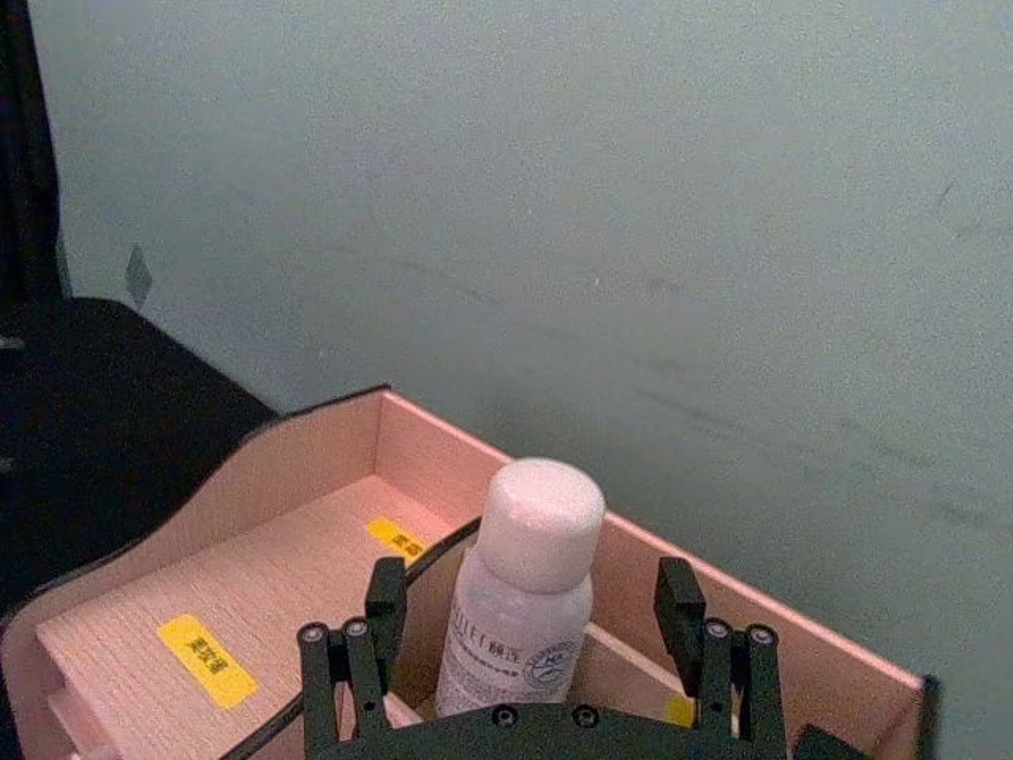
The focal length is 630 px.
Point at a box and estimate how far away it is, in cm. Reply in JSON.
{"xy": [239, 588], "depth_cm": 26.9}
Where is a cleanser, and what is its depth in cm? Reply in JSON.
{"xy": [531, 588], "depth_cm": 17.8}
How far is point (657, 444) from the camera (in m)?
0.344
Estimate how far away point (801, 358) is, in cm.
28.7
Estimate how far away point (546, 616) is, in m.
0.180
